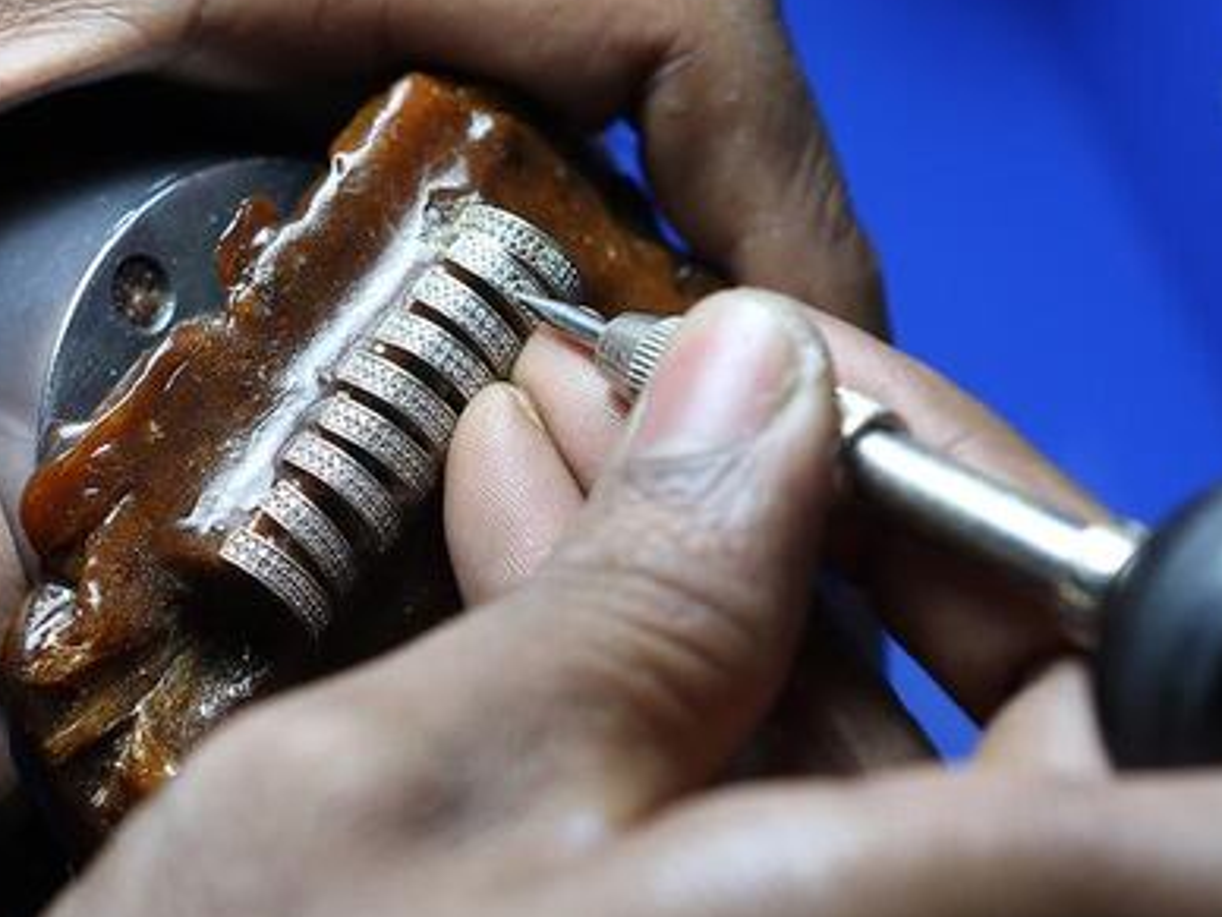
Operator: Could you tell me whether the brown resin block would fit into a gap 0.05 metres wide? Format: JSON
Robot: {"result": true}
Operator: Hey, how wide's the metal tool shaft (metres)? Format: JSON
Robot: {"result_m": 0.007}
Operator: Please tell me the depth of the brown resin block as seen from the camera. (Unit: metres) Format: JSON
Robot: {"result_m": 0.376}
